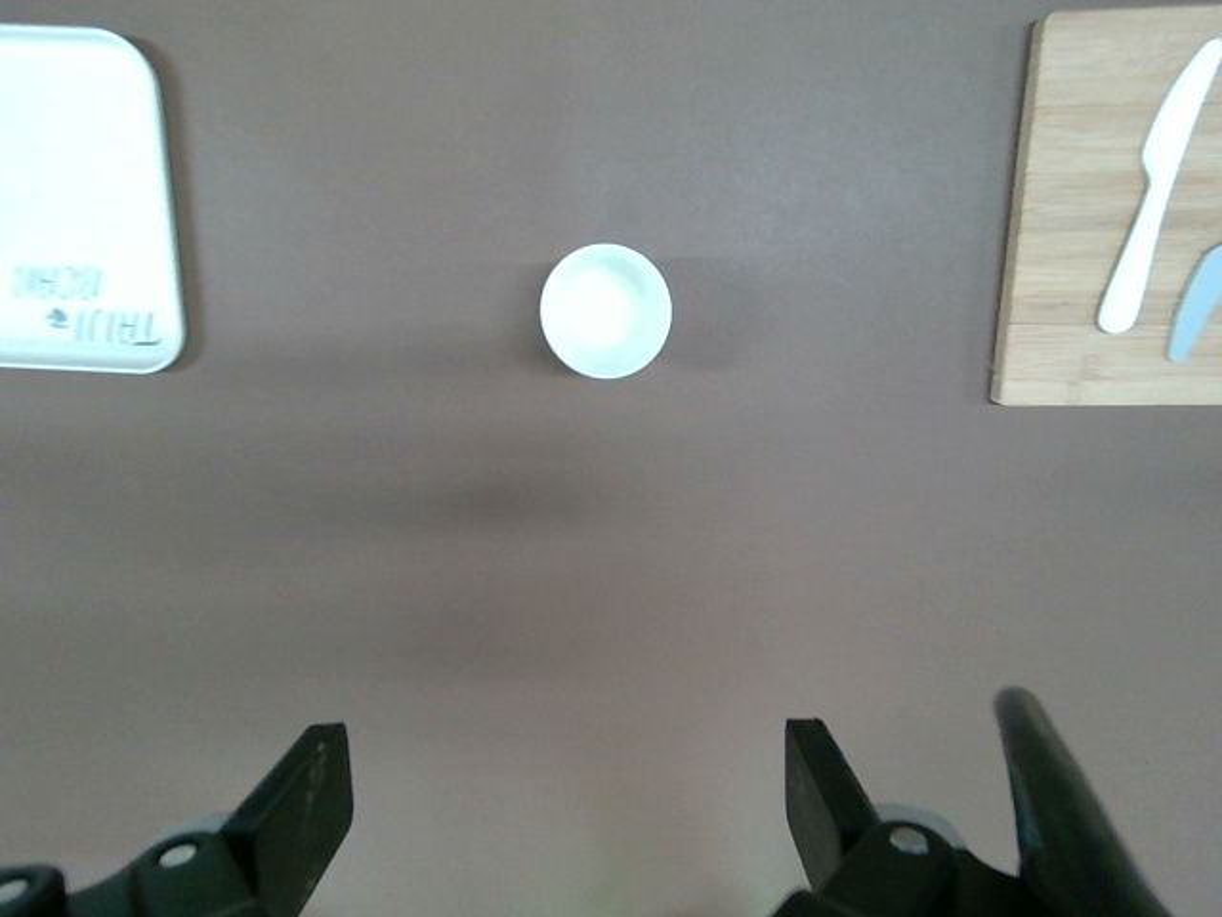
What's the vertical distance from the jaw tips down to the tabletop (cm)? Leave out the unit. 37.5
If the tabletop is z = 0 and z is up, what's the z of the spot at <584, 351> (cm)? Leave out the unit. 8.0
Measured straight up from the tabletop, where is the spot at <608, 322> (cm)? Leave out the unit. 7.5
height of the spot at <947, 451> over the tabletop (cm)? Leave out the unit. 0.0
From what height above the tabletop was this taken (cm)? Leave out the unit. 51.6
